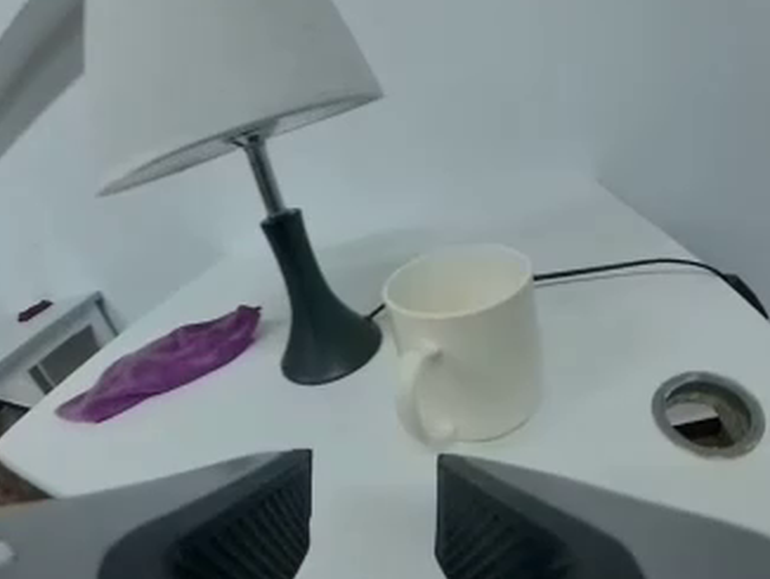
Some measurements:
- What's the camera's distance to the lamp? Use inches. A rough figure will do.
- Roughly 6 in from the viewpoint.
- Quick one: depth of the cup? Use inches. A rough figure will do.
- Somewhere near 6 in.
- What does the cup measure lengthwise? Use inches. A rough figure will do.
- Approximately 5 in.
